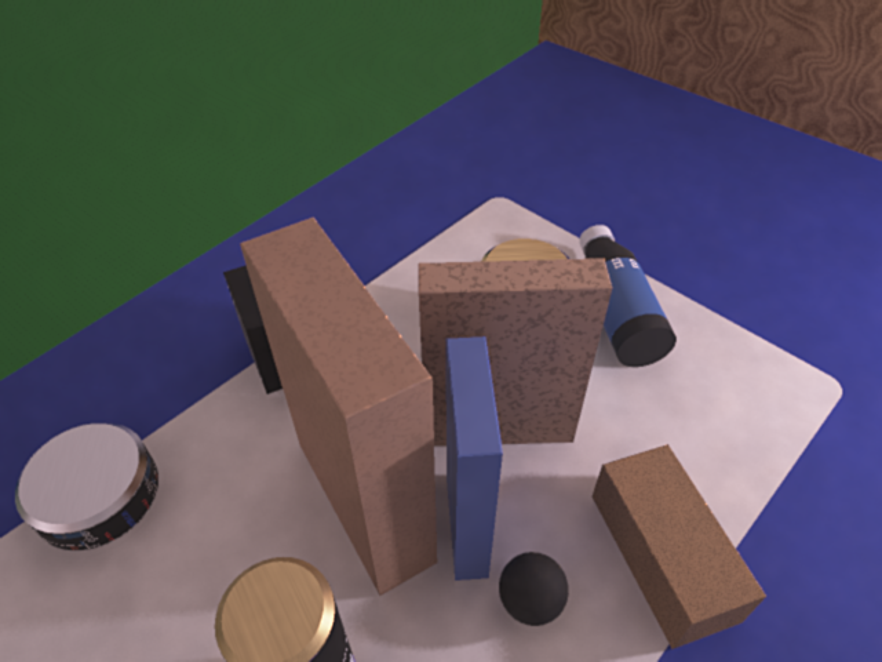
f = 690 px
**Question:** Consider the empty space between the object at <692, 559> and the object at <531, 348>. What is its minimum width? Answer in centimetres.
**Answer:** 5

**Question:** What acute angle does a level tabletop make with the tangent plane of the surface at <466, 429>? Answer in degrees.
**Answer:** 0

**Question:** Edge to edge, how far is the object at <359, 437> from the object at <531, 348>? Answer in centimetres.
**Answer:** 4

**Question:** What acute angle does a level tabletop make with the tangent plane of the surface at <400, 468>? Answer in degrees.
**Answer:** 90

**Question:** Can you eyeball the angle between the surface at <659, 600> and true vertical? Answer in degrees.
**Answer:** 0

